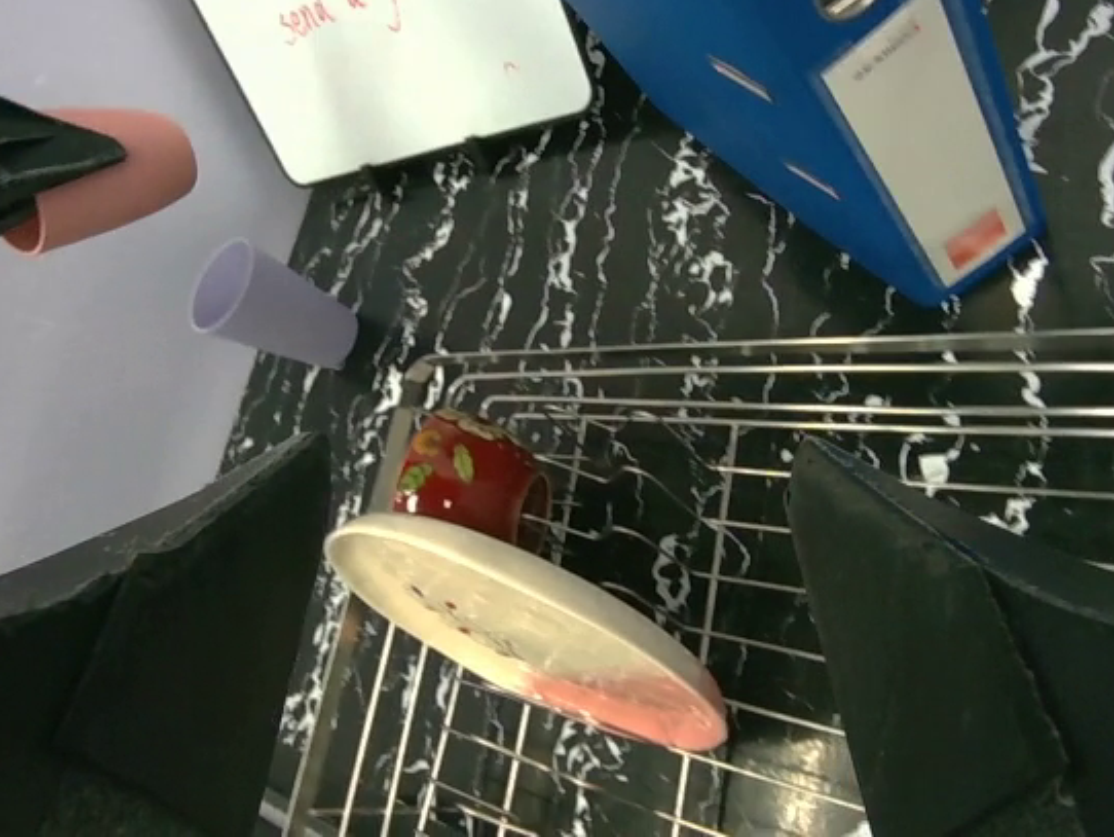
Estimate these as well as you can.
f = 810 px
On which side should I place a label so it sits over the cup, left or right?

left

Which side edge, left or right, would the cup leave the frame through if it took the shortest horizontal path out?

left

